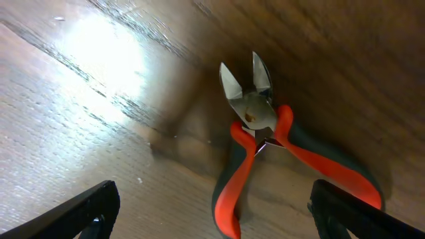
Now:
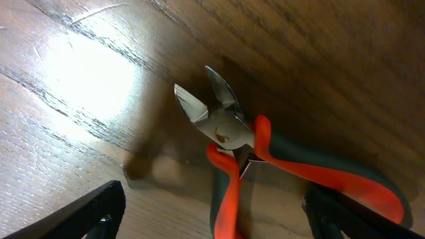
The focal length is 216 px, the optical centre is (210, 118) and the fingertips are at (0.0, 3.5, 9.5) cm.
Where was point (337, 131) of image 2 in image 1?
[345, 117]
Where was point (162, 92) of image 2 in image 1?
[191, 78]
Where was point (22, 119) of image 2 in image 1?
[66, 99]
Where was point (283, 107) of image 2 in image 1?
[297, 94]
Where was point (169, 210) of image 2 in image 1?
[188, 187]
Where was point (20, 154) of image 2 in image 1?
[61, 131]
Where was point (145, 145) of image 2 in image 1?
[171, 125]
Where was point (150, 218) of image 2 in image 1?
[170, 195]
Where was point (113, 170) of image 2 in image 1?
[141, 148]
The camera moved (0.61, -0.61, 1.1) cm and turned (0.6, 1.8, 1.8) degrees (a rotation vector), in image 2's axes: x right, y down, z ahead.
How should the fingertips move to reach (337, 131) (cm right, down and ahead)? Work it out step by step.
Match in image 1: (345, 117)
Lens distortion: small
Corrected for the turn = (345, 117) rotated by (-0.6, -1.8, -1.8) degrees = (336, 115)
Parallax in y = 115 − 131 = -16 px
Pixels from centre = 115 − 118 = -3 px
Depth = (focal length × move down − pixels from centre × move ahead) / parallax = (216 × (-0.61) − (-3) × 1.1) / (-16) = (-131.76 − (-3.3)) / (-16) = -128.46 / (-16) = 8.0 cm
Right of the camera = (x − centre x) × depth / focal length = (337 − 210) × 8.0 / 216 = 4.7 cm
Down from the camera = (y − centre y) × depth / focal length = (131 − 118) × 8.0 / 216 = 0.5 cm
Offset = (right, down, depth) − fingertips = (4.7, 0.5, 8.0) − (0.0, 3.5, 9.5) = (4.7, -3.0, -1.5) cm
If I closed now, would that point be between the fingertips? no
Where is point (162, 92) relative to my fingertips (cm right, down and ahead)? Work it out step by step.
Match in image 1: (191, 78)
Lens distortion: small
Corrected for the turn = (191, 78) rotated by (-0.6, -1.8, -1.8) degrees = (183, 81)
Parallax in x = 183 − 162 = 21 px
Pixels from centre = 183 − 210 = -27 px
Depth = (focal length × move right − pixels from centre × move ahead) / parallax = (216 × 0.61 − (-27) × 1.1) / 21 = (131.76 − (-29.7)) / 21 = 161.46 / 21 = 7.7 cm
Right of the camera = (x − centre x) × depth / focal length = (162 − 210) × 7.7 / 216 = -1.7 cm
Down from the camera = (y − centre y) × depth / focal length = (92 − 118) × 7.7 / 216 = -0.9 cm
Offset = (right, down, depth) − fingertips = (-1.7, -0.9, 7.7) − (0.0, 3.5, 9.5) = (-1.7, -4.4, -1.8) cm
If I closed now, would that point be between the fingertips? no
